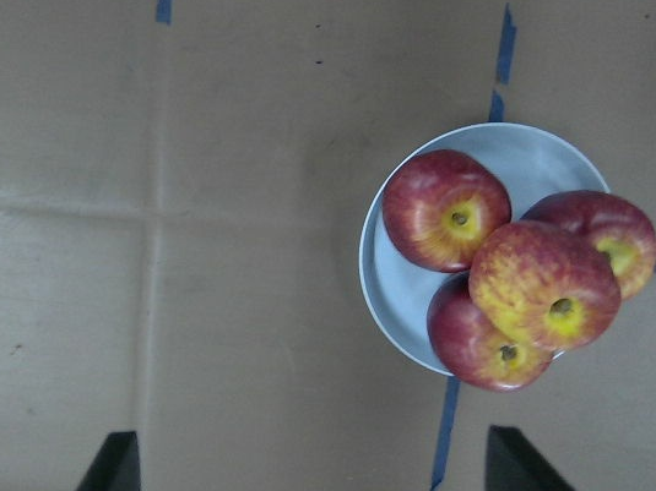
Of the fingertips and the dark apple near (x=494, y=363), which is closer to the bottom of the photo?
The fingertips.
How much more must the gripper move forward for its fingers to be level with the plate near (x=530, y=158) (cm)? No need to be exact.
Around 24 centimetres.
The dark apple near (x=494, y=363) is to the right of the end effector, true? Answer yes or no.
Yes.
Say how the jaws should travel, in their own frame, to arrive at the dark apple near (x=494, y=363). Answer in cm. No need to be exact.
Right by 12 centimetres / down by 3 centimetres / forward by 18 centimetres.
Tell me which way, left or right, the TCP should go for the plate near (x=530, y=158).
Right.
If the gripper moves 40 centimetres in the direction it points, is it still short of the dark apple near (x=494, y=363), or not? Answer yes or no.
No.
